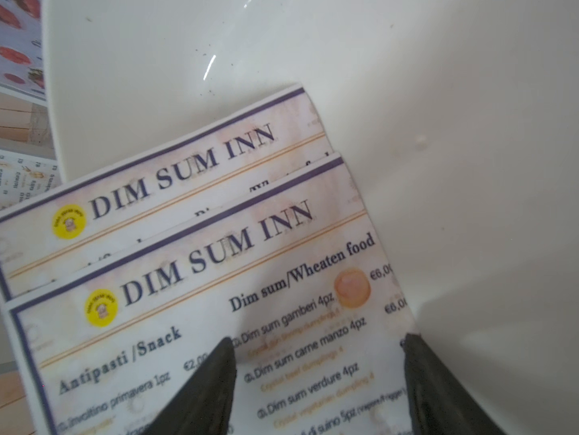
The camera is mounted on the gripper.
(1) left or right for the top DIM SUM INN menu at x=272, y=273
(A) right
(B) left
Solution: (B)
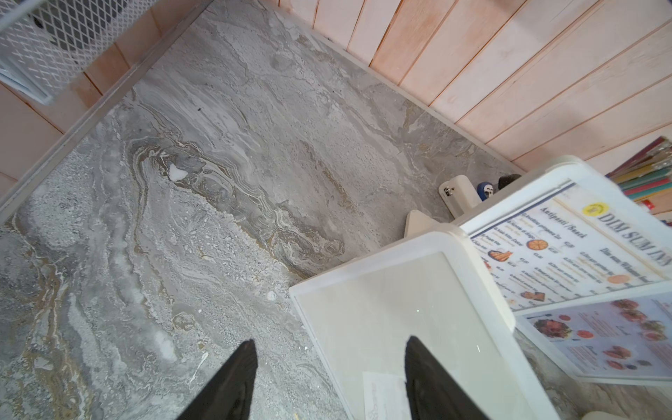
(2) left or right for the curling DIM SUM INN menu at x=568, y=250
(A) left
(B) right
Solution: (B)
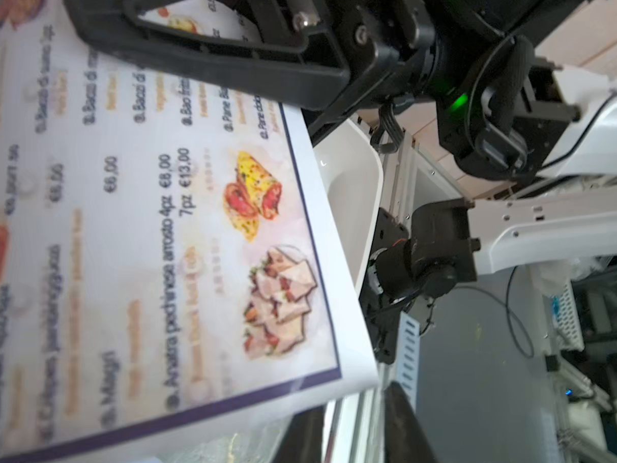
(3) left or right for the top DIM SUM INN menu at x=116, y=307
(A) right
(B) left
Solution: (B)
